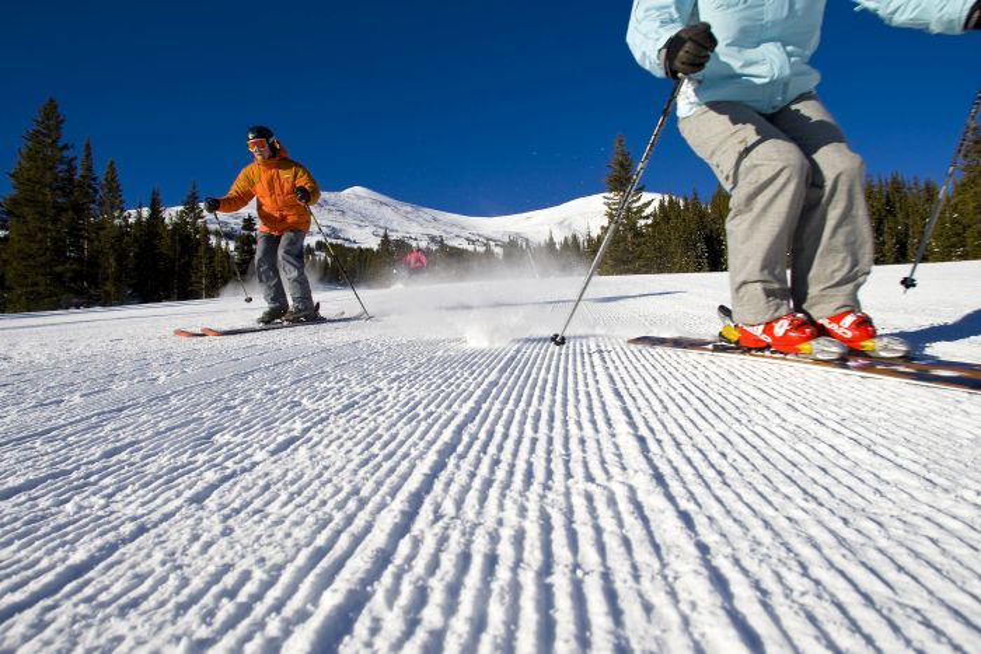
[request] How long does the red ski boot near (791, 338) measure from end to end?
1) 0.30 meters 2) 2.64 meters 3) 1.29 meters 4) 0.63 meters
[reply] 1) 0.30 meters
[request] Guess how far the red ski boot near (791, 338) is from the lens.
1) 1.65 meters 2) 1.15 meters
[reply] 1) 1.65 meters
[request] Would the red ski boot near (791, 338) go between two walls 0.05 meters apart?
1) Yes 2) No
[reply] 2) No
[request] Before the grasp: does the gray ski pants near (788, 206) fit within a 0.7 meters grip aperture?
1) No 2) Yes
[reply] 2) Yes
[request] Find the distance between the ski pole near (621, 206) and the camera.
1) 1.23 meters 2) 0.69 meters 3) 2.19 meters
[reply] 3) 2.19 meters
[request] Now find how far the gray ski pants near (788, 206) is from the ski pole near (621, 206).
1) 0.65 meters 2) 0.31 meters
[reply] 1) 0.65 meters
